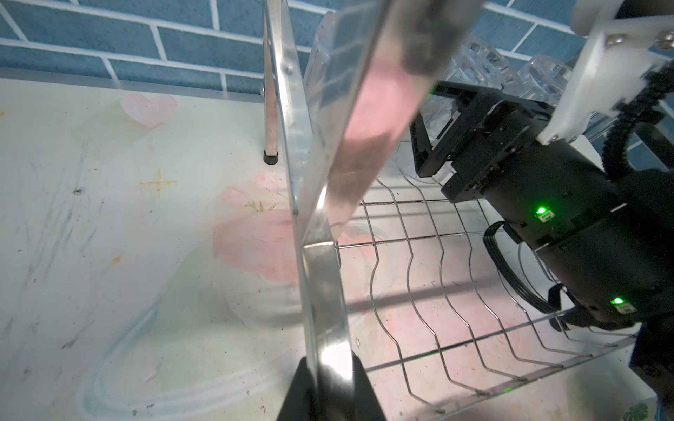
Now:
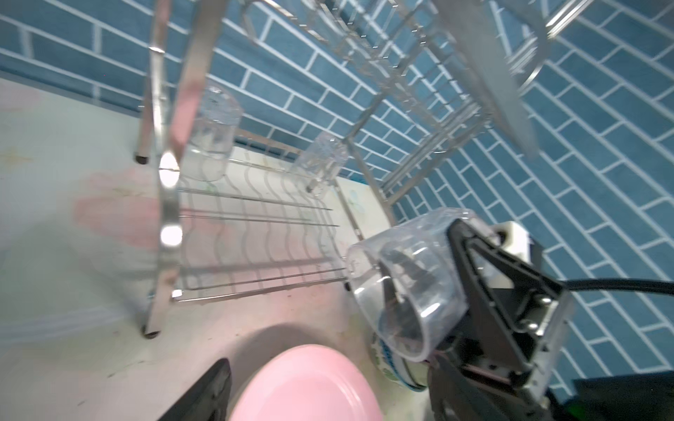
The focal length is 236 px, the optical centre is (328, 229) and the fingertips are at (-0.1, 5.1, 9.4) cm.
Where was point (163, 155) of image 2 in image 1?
[308, 221]
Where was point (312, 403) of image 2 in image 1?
out of view
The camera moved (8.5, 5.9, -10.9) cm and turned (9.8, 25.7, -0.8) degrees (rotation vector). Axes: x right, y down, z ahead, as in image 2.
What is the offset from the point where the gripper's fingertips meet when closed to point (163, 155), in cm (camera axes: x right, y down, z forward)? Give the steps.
In image 1: (308, 221)
Lens distortion: small
Without the rotation = (308, 221) rotated by (-9.8, -25.7, 0.8) degrees = (187, 263)
Shift in y = 263 - 155 = 108 px
Pixels from centre = 263 - 229 = 34 px
Depth = (focal length × move down - pixels from centre × move ahead) / shift = (236 × 5.9 - 34 × (-10.9)) / 108 = (1392.4 - (-370.6)) / 108 = 1763 / 108 = 16.3 cm
Right of the camera ≈ -11.4 cm
Down from the camera ≈ -4.8 cm
Offset = (right, down, depth) - fingertips = (-11.4, -4.8, 16.3) - (-0.1, 5.1, 9.4) = (-11.3, -9.9, 6.9) cm
Between the fingers? no
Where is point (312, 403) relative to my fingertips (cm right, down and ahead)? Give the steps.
In image 1: out of view, so can't triangulate
Depth by eye ≈ 29.1 cm
Right of the camera ≈ -2.0 cm
Down from the camera ≈ 20.0 cm
Offset = (right, down, depth) - fingertips = (-2.0, 20.0, 29.1) - (-0.1, 5.1, 9.4) = (-1.9, 14.9, 19.7) cm
Between the fingers? no
